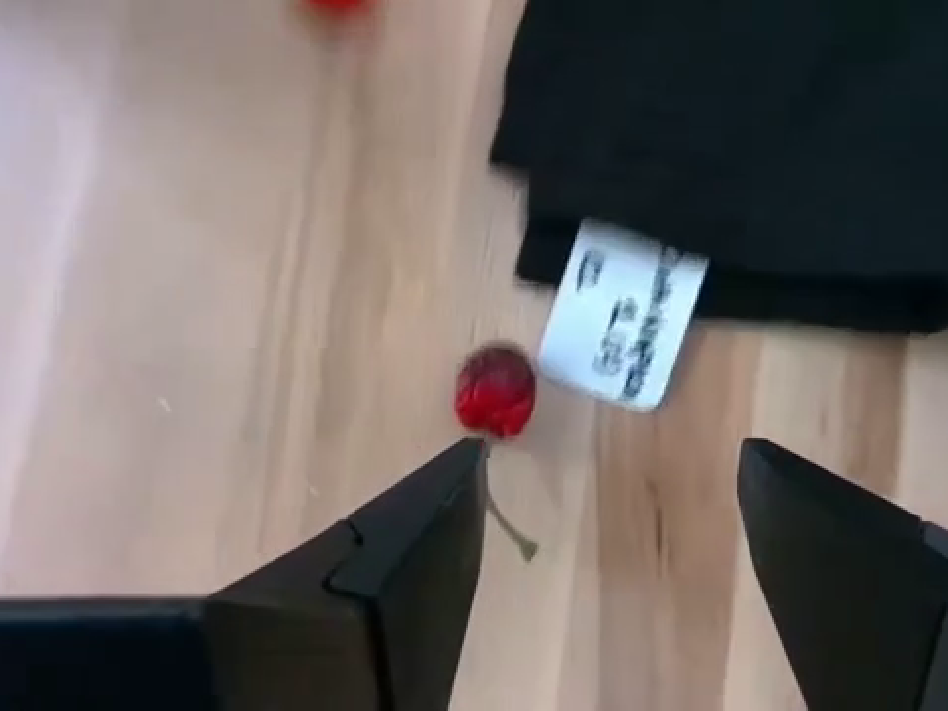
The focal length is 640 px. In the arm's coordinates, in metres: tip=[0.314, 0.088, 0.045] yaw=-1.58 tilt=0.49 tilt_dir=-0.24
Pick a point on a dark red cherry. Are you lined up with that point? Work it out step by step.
Dark red cherry: pixel (498, 392)
Spot straight below the gripper: (579, 462)
Gap right in the image ≈ -0.021 m
Gap up in the image ≈ 0.018 m
Image right, in the arm's axes = (cos(yaw), sin(yaw)) = (cos(-1.58), sin(-1.58)) = (-0.009, -1.000)
Image up, in the arm's axes = (-sin(yaw), cos(yaw)) = (1.000, -0.009)
Move = gap right × image right + gap up × image up = -0.021 × (-0.009, -1.000) + 0.018 × (1.000, -0.009) = (0.018, 0.021) m
Goal = tip + move = (0.314, 0.088) + (0.018, 0.021) = (0.332, 0.109) m
Distance to move = √(0.018² + 0.021²) = 0.028 m
Lined up (within 0.02 m)? 0.028 ≥ 0.02, so no
